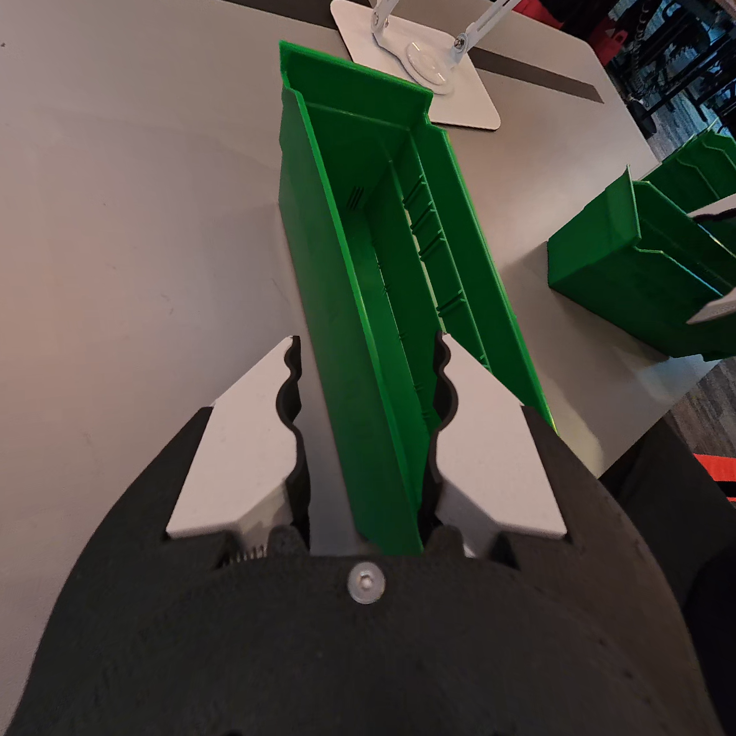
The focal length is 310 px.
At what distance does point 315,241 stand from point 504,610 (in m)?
0.18

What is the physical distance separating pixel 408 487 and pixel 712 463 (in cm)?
206.5

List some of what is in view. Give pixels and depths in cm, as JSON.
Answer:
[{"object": "long green bin", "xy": [382, 247], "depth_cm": 27.1}, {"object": "grey table", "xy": [119, 199], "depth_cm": 20.8}]

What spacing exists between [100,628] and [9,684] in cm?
17.2

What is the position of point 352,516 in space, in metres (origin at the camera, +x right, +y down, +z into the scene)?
(-0.010, 0.102, 0.211)

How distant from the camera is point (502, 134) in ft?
1.47

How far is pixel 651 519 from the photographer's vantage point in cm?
35.7

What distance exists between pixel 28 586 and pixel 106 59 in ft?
1.14

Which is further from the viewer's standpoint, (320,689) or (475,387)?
(475,387)

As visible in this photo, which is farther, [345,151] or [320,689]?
[345,151]

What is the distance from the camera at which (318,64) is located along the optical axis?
17.7 centimetres

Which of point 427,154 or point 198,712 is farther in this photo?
point 427,154

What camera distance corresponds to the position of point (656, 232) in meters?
0.38

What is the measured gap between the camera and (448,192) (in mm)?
208

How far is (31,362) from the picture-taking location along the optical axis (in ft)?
0.55

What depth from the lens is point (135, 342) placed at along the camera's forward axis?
18.9 cm

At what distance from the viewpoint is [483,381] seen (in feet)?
0.33

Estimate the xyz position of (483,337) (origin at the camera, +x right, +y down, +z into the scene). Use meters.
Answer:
(0.074, -0.020, 0.197)
